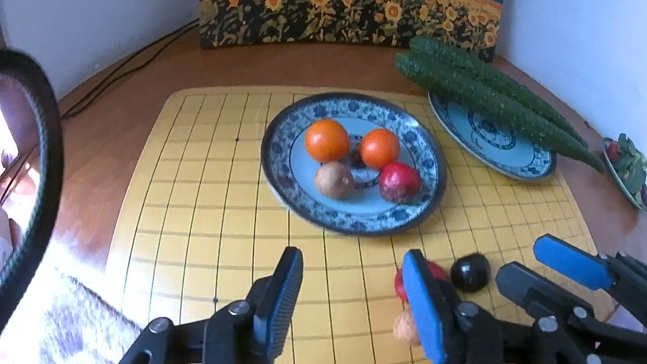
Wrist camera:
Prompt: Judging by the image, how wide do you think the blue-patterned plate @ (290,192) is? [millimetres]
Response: 147

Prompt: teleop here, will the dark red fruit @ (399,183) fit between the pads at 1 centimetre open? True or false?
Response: False

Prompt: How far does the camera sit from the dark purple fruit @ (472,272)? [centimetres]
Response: 16.1

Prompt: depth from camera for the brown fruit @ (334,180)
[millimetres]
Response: 181

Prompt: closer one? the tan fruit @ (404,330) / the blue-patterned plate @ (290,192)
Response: tan fruit

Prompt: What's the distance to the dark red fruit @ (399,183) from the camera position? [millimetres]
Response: 185

